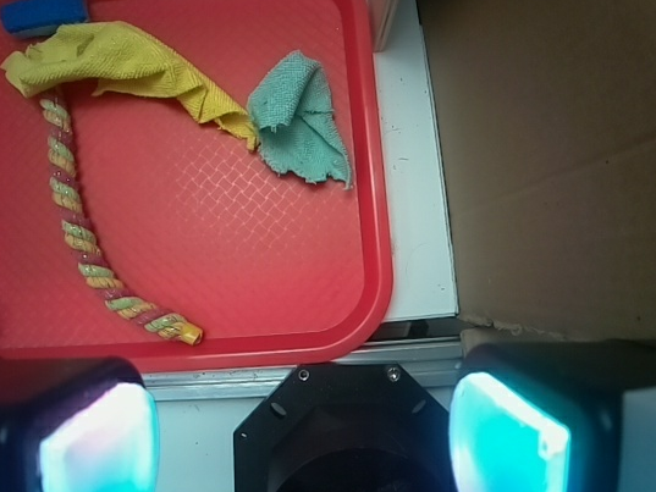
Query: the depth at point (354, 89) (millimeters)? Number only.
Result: 267
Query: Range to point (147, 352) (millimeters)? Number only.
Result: 248
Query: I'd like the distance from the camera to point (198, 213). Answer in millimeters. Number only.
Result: 262
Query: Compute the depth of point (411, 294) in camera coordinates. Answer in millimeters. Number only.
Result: 272
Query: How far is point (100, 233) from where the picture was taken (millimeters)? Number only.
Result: 256
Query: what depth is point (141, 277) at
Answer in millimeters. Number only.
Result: 257
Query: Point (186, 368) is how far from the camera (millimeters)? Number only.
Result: 249
